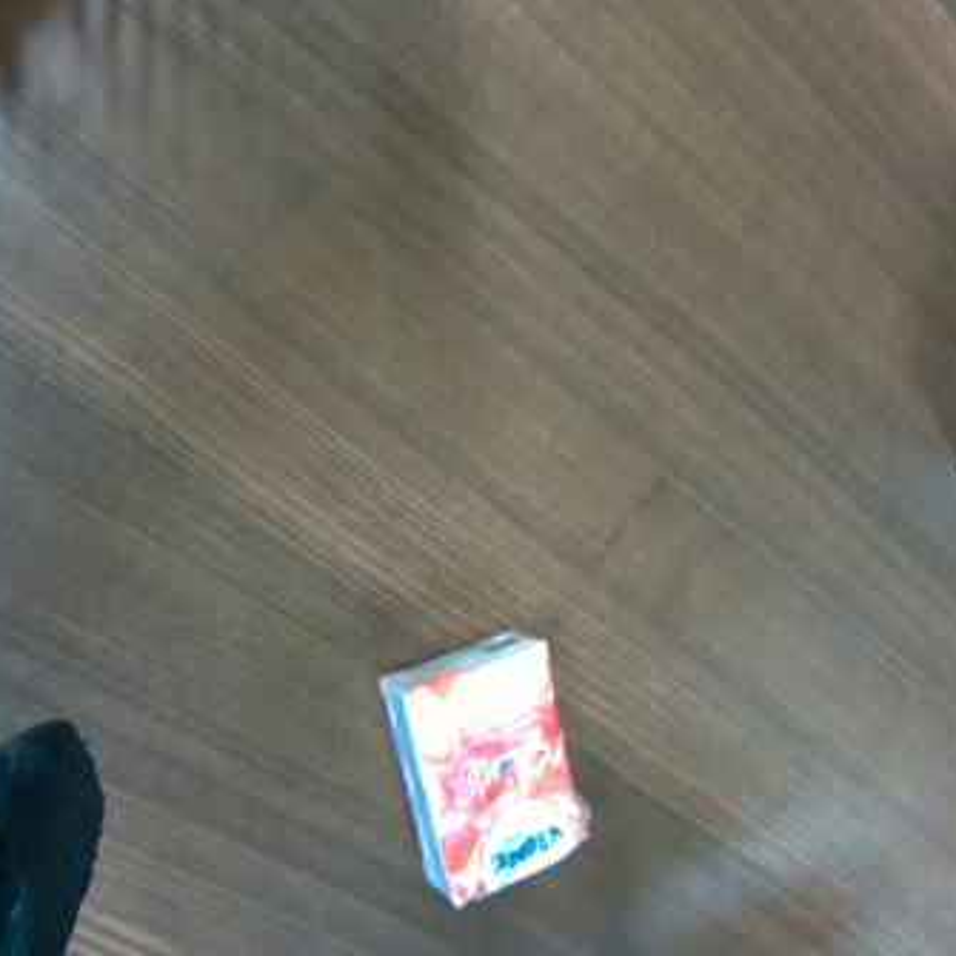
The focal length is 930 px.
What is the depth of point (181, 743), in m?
0.281
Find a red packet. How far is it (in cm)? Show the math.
Position in the image: (475, 714)
Edge pixels: (459, 651), (516, 881)
Span in the image = √((516 − 459)² + (881 − 651)²) = 237 px
Actual span ≈ 7.5 cm
Distance from the camera = focal length × actual span ÷ span in the image = 930 × 7.5 ÷ 237 = 29.4 cm
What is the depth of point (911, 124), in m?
0.434
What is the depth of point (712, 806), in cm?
36.8
